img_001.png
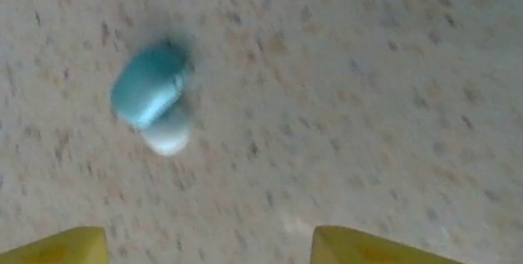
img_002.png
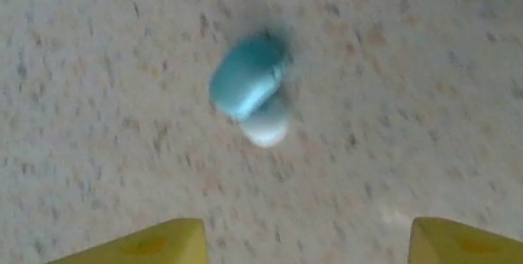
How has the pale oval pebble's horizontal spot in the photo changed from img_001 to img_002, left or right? Right
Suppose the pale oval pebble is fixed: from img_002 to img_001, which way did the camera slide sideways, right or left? Right
